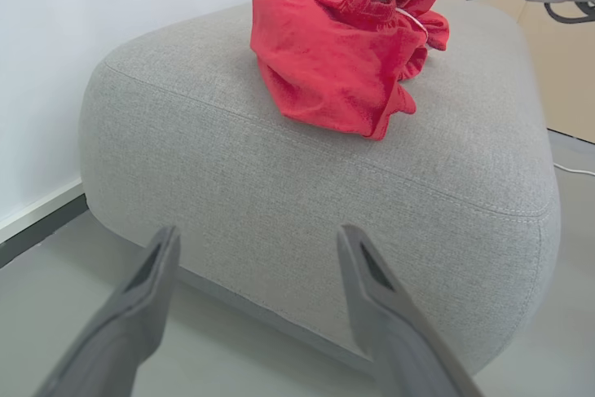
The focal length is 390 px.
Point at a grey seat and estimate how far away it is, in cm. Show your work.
Position in the image: (199, 161)
Endpoints: (89, 201), (555, 179)
Apparent size = √((555 − 89)² + (201 − 179)²) = 467 px
True size ≈ 52.5 cm
Distance = focal length × true size / apparent size = 390 × 52.5 / 467 = 43.8 cm
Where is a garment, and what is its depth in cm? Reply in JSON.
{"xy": [347, 33], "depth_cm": 33.3}
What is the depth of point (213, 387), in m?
0.498
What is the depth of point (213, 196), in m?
0.415
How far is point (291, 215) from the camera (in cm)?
38.7
